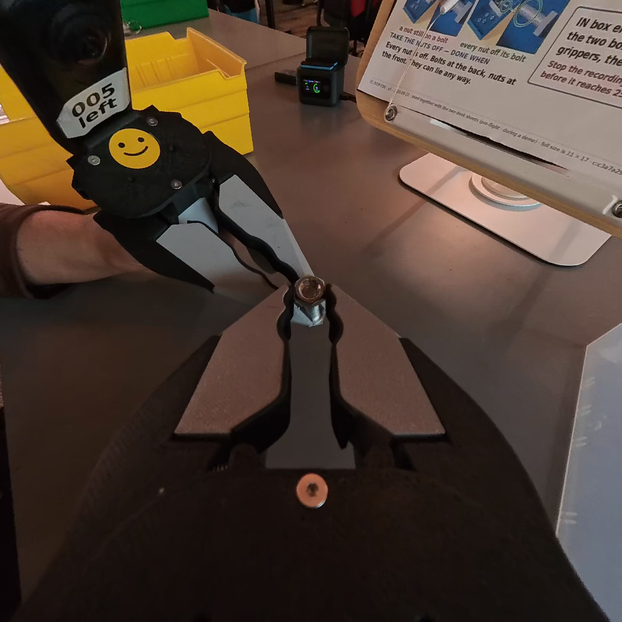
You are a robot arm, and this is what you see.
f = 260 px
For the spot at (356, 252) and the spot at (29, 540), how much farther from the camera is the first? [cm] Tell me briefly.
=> Something like 11.9 cm.
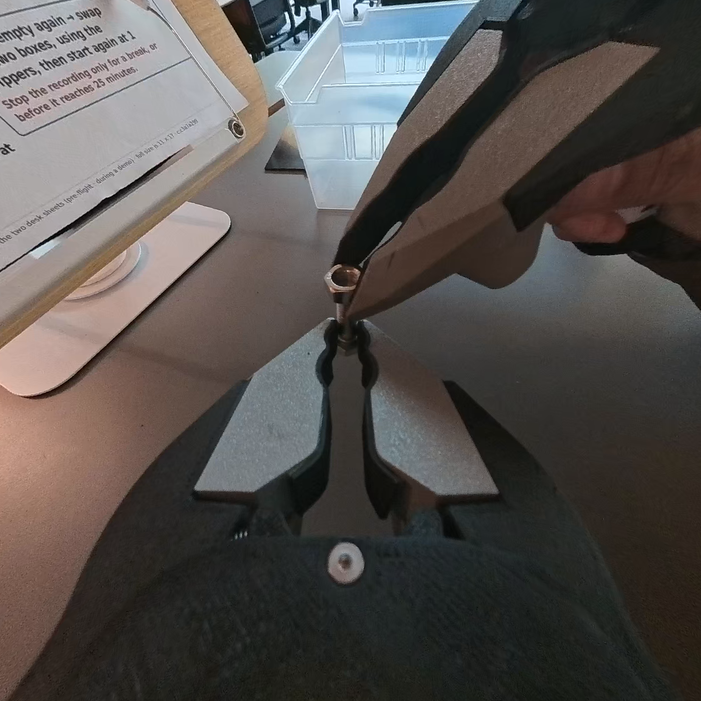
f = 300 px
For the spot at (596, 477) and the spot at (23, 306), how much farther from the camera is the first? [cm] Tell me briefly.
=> Something like 2.2 cm.
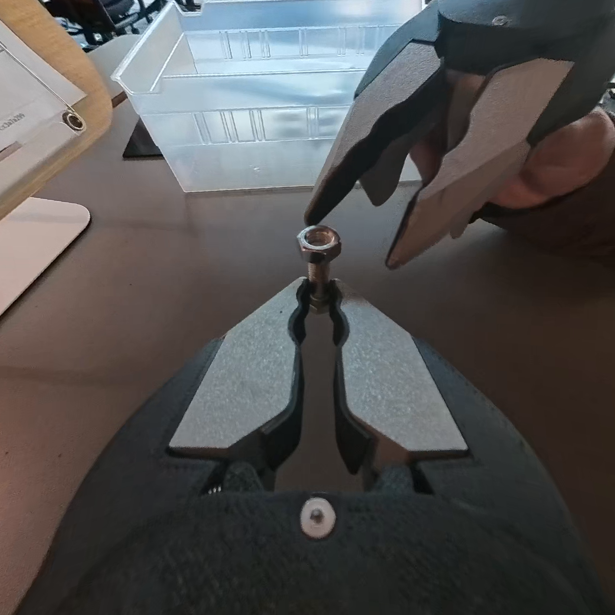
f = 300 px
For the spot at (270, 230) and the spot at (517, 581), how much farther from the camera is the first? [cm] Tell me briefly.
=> Something like 23.5 cm.
